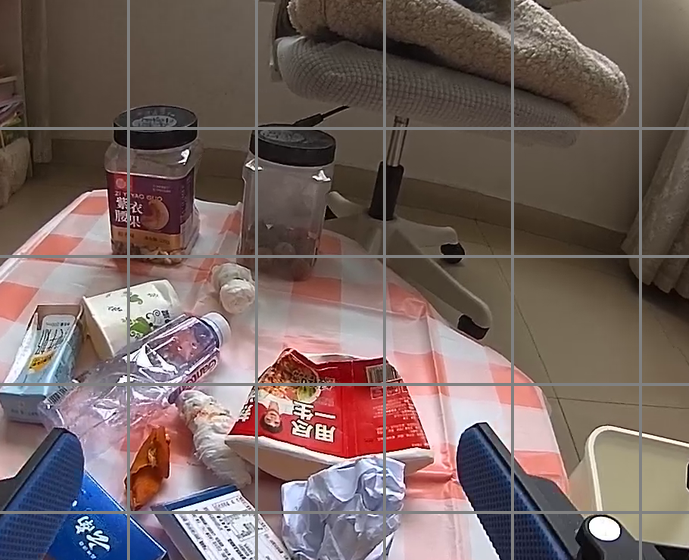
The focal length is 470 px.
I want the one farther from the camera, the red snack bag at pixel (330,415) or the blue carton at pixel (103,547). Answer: The red snack bag
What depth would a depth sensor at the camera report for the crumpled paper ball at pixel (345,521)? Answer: 241 millimetres
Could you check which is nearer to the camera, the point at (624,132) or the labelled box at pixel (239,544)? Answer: The labelled box at pixel (239,544)
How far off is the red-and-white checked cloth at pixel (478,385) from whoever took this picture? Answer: 452 millimetres
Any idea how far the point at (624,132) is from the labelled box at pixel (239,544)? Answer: 1613 millimetres
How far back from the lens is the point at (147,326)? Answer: 374 millimetres
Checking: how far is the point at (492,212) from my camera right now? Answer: 1477 millimetres
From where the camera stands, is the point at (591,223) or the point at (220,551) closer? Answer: The point at (220,551)
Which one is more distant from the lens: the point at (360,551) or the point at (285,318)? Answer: The point at (285,318)
